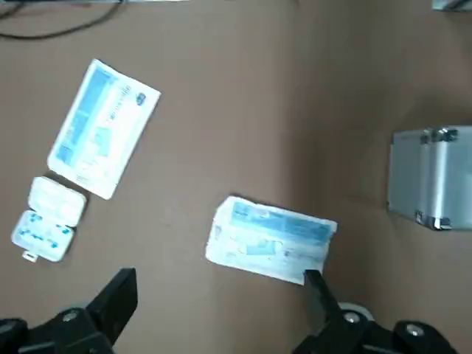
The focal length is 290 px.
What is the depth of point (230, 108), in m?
0.571
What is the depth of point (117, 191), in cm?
59.3
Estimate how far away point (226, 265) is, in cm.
60.0
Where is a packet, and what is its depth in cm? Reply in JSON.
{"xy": [269, 239], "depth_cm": 57.8}
